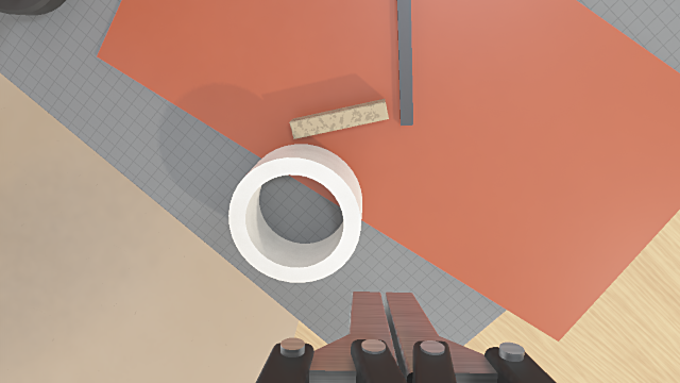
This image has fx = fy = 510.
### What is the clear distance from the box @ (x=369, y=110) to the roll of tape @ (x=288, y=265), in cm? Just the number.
0.8

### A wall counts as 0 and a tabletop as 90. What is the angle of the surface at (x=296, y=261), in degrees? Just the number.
0

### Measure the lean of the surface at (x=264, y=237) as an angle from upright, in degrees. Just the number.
0

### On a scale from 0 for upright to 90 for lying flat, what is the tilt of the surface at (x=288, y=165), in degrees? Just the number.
90

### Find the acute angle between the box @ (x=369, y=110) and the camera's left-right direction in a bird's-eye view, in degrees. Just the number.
13

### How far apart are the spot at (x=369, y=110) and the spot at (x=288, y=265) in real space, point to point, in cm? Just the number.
13.7

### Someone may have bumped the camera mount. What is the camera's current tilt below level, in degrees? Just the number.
72

